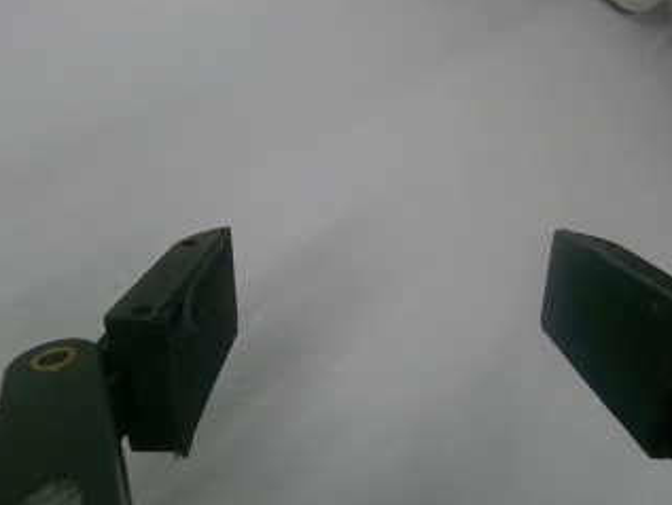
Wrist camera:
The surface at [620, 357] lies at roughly 8.2 cm from the camera.
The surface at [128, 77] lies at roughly 17.6 cm from the camera.
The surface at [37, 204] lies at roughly 14.6 cm from the camera.
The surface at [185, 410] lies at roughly 7.3 cm from the camera.
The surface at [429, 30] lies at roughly 23.9 cm from the camera.
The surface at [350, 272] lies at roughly 16.7 cm from the camera.
